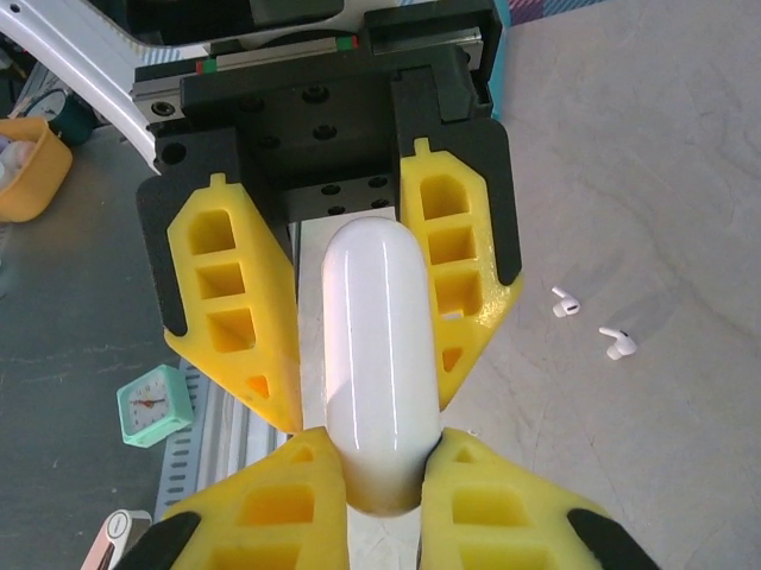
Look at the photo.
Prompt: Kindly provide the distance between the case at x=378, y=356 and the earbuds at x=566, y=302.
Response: roughly 0.373 meters

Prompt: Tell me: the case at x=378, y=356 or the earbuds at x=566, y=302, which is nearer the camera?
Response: Going with the case.

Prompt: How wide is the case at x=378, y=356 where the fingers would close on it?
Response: roughly 0.021 meters

